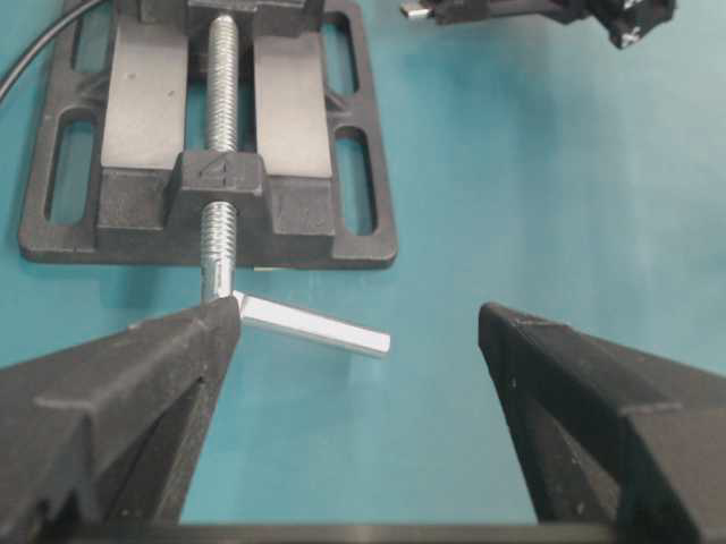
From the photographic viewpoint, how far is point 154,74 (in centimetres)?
34.1

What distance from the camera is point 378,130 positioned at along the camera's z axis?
1.235 feet

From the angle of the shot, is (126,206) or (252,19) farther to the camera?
(252,19)

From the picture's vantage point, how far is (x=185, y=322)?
0.136m

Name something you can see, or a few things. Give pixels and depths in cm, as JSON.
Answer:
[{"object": "vise handle", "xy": [312, 326], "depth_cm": 27.1}]

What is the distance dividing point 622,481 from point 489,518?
0.195 m

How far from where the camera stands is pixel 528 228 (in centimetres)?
36.3

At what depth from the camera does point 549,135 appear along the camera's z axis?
407 millimetres

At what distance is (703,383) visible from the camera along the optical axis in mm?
102

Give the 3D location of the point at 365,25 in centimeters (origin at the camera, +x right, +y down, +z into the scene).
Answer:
(0.9, -14.6, 43.7)

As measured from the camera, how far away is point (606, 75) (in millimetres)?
449

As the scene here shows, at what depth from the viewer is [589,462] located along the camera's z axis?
13.0cm

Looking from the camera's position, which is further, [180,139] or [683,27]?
[683,27]

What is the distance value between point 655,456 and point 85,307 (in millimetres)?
251

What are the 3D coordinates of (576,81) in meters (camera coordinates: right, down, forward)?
(0.138, -0.114, 0.441)

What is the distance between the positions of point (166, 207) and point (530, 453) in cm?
20.0

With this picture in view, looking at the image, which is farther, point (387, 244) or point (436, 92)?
point (436, 92)

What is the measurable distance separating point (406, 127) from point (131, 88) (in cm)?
14.4
